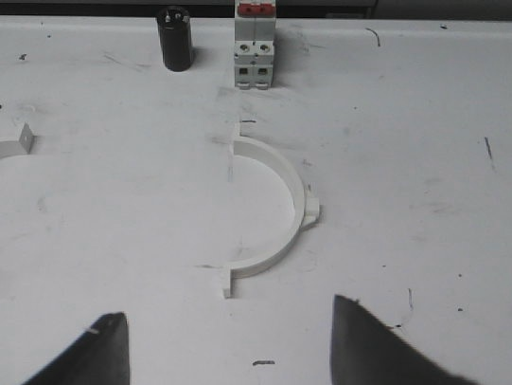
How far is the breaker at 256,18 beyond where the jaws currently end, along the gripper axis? 33.1 centimetres
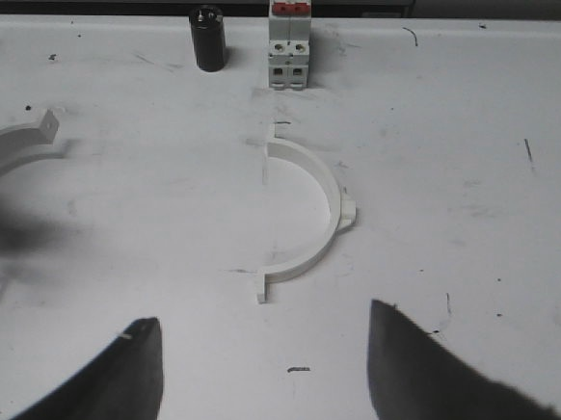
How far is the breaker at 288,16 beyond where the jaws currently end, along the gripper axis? 32.9 centimetres
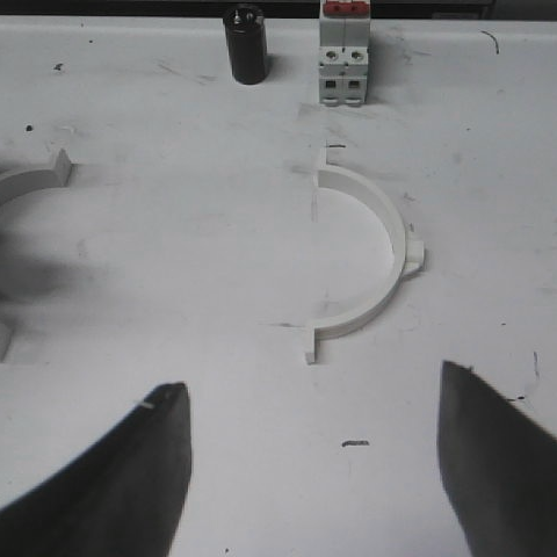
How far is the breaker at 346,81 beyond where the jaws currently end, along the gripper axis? 34.5 centimetres
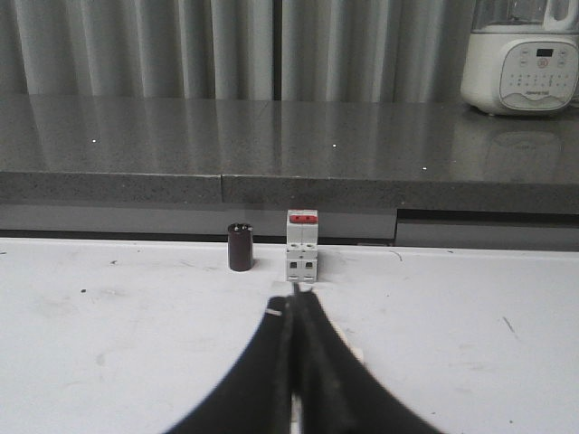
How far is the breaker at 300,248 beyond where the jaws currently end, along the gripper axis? 35.0 centimetres
